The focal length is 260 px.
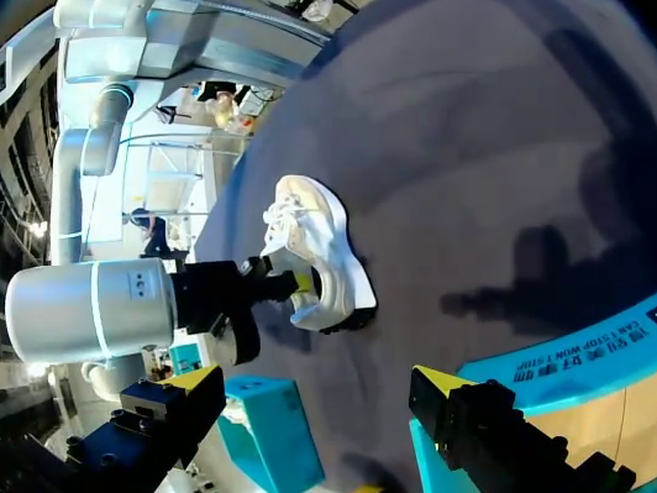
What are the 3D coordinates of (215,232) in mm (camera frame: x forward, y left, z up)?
(914, 421, 57)

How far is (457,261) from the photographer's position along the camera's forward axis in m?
0.29

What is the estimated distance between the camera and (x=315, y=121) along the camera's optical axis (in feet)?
1.59

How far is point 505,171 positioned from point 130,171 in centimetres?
419.4

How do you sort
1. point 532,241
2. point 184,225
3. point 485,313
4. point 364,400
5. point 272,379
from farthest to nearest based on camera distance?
point 184,225 > point 272,379 > point 364,400 > point 485,313 > point 532,241

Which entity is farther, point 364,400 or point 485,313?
point 364,400

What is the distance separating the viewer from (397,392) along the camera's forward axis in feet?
1.13

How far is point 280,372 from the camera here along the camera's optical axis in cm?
58.9

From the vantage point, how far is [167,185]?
3.63 m

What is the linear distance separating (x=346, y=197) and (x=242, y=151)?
2519 millimetres

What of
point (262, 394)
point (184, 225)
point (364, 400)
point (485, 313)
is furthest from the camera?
point (184, 225)

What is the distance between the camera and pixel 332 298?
0.35m

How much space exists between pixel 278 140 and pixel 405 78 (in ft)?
1.13

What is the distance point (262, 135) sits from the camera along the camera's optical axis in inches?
25.25

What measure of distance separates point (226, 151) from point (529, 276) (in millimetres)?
3221

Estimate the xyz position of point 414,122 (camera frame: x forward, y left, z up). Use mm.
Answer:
(327, -122, 177)

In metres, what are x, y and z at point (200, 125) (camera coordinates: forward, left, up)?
(2.906, 1.658, 1.651)

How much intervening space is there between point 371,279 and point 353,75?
0.36m

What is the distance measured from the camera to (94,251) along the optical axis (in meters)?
3.83

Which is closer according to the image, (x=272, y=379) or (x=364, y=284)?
(x=364, y=284)

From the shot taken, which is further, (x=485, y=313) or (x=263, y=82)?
(x=263, y=82)

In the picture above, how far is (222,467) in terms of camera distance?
401.3 centimetres

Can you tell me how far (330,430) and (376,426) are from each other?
0.461 feet
